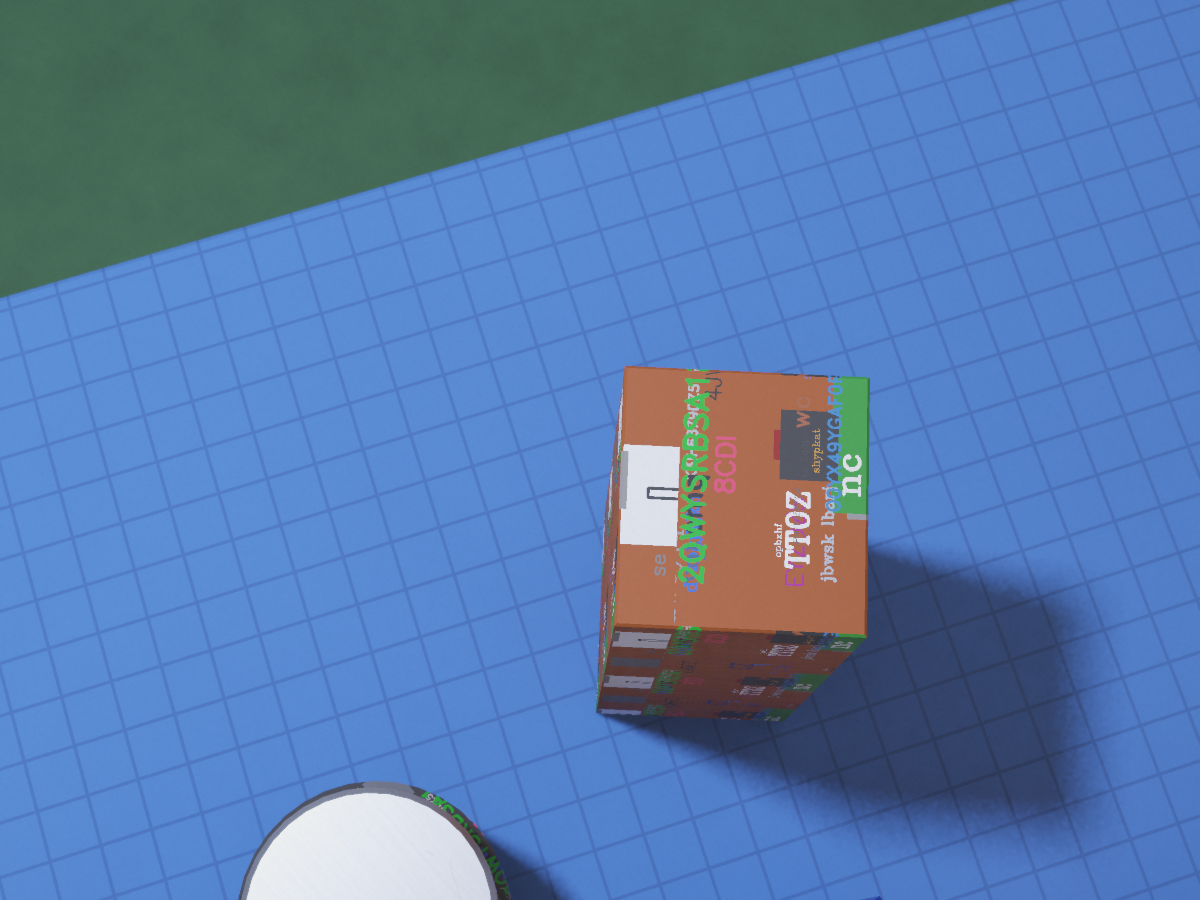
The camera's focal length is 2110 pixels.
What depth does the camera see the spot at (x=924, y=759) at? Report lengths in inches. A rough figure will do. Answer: around 30 in
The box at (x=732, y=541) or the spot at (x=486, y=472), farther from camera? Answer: the spot at (x=486, y=472)
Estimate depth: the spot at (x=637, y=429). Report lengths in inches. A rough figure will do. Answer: around 23 in
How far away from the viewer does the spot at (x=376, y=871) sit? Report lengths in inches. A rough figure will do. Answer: around 26 in
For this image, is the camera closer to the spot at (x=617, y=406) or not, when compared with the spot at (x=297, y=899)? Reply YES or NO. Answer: NO
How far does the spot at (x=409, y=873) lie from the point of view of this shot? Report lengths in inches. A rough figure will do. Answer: around 26 in
